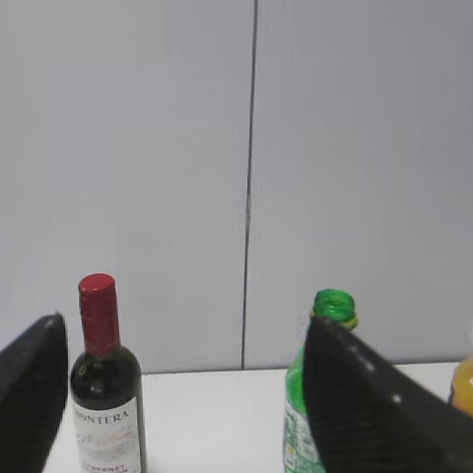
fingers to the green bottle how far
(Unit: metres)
0.295
